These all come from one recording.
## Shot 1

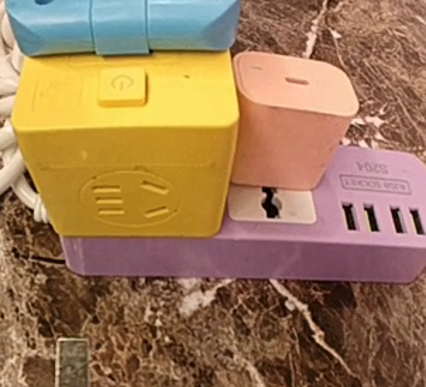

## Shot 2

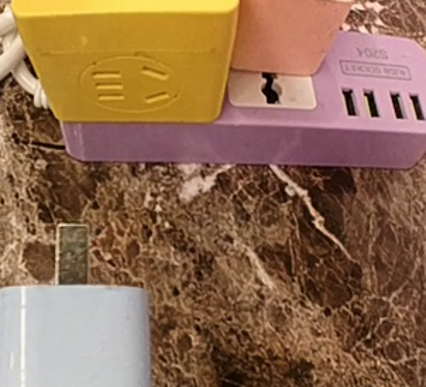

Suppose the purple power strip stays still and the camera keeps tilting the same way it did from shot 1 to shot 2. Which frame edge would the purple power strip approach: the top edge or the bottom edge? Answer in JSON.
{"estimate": "the top edge"}
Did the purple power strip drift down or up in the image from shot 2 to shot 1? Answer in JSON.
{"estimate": "down"}
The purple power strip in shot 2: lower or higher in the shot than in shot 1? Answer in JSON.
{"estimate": "higher"}
